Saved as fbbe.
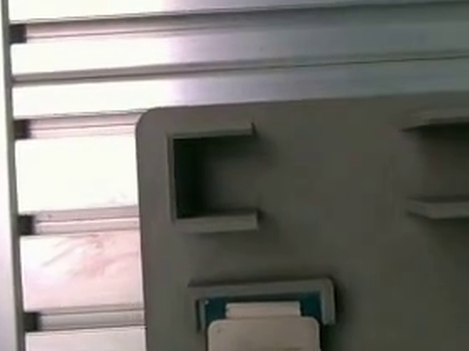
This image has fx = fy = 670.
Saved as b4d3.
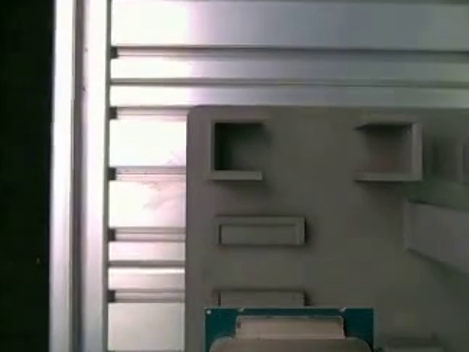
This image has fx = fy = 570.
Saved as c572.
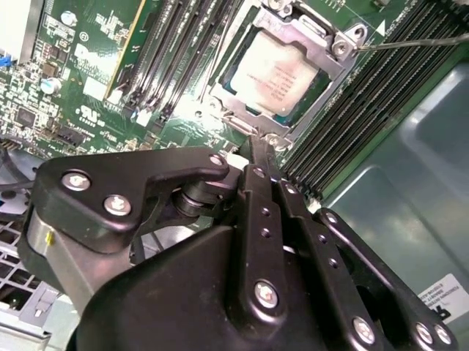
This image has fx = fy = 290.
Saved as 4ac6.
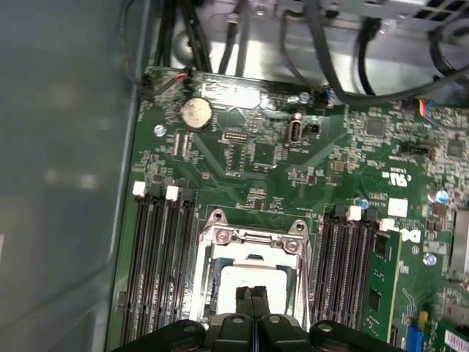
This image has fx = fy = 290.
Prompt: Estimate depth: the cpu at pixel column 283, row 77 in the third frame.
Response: 177 mm

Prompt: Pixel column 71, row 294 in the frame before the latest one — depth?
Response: 69 mm

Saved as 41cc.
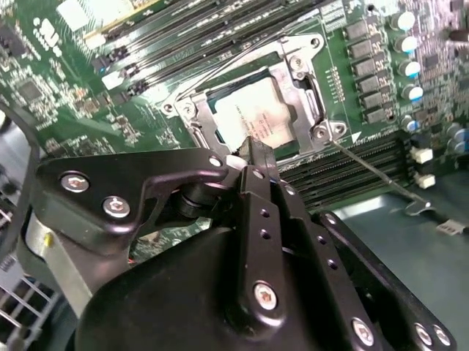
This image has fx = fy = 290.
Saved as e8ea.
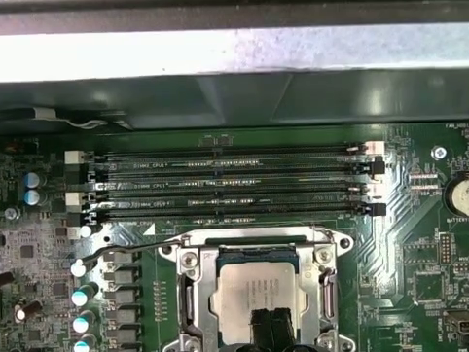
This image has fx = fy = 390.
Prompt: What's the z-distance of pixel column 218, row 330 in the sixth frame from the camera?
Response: 201 mm

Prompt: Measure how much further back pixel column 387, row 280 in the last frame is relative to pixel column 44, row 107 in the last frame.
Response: 44 mm

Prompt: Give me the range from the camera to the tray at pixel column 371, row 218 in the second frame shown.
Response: 369 mm

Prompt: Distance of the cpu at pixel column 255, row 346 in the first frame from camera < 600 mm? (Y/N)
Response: Y

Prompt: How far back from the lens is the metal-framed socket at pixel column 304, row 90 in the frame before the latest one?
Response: 164 mm

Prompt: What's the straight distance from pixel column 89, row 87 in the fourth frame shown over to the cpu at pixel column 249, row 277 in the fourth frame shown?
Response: 142 mm

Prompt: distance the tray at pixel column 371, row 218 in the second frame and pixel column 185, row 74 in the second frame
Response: 154 mm

